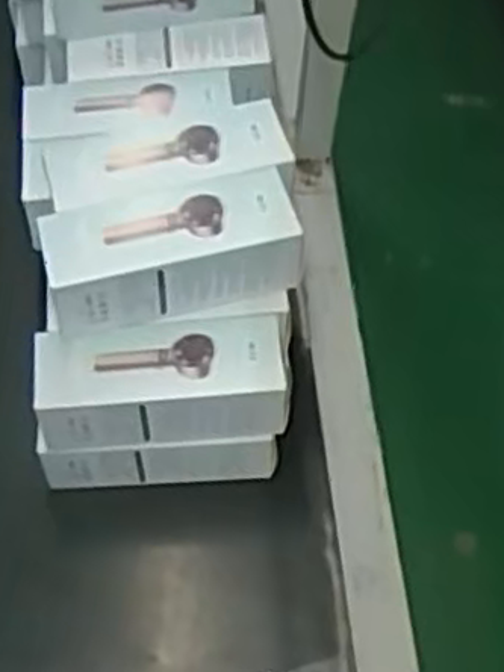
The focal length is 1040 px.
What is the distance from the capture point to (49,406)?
668mm

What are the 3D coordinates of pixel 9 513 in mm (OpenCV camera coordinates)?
(-179, 132, 755)

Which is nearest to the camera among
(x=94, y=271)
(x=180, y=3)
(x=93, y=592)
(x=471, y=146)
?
(x=94, y=271)

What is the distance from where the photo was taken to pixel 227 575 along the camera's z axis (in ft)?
2.398

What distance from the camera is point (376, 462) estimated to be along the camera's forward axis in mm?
781

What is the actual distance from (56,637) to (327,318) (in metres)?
0.338

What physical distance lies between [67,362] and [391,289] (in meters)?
0.346

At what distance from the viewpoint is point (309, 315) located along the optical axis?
2.764 ft

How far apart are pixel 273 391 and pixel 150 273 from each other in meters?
0.109

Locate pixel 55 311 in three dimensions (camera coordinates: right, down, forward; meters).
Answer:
(-0.130, -0.016, 0.682)

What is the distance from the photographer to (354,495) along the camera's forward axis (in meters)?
0.764

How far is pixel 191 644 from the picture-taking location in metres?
0.696

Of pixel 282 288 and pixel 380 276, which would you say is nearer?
pixel 282 288

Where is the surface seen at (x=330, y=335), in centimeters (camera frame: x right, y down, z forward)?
(6.3, 0.0, 85.8)

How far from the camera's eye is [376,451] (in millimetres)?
787

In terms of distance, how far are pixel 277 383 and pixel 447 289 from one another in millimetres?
296

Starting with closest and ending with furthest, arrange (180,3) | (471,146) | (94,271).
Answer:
(94,271) < (180,3) < (471,146)

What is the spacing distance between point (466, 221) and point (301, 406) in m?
0.258

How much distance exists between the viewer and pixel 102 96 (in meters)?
0.830

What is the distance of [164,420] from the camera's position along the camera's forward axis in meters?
0.688

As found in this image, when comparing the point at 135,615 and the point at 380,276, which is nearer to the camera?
the point at 135,615

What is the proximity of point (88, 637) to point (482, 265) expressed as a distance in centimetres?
45.7

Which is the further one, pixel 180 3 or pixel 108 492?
pixel 180 3
